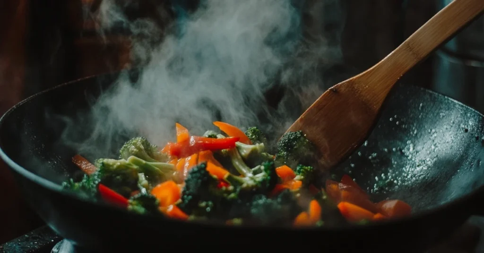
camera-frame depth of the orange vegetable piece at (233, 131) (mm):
554
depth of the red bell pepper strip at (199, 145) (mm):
517
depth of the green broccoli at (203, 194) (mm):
434
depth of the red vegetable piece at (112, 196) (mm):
441
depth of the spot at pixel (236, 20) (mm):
704
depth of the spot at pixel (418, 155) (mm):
535
